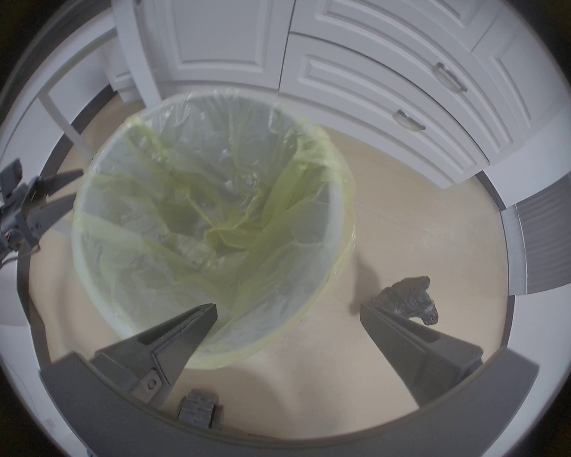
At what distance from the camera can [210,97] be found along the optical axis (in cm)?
11.9

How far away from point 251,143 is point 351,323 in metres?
0.393

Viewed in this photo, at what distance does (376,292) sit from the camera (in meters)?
0.338

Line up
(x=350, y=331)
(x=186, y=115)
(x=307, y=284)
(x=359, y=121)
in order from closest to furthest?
(x=307, y=284) → (x=186, y=115) → (x=350, y=331) → (x=359, y=121)

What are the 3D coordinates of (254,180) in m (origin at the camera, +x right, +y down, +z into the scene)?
(-0.039, -0.061, 0.193)

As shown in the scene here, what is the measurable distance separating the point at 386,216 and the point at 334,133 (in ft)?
1.047

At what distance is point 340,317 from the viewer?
0.309 metres

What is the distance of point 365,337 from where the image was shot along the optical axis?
30.2cm

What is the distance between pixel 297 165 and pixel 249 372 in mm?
380

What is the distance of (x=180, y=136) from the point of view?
0.136m

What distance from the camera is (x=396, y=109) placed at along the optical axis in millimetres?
322

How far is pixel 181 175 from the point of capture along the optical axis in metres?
0.176

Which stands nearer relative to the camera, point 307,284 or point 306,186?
point 307,284

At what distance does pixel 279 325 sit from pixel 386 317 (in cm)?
5.7

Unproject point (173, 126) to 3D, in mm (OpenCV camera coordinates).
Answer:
(-119, -108, 124)

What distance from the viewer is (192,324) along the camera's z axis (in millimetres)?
62

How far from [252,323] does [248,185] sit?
0.553 ft

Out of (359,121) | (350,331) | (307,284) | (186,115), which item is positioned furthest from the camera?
(359,121)

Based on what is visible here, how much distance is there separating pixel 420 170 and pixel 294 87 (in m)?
0.562

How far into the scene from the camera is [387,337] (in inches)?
2.33

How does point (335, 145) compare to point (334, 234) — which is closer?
point (334, 234)

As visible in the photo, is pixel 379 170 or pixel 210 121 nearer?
pixel 210 121

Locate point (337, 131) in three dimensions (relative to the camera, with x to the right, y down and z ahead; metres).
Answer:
(0.179, -0.335, 0.474)
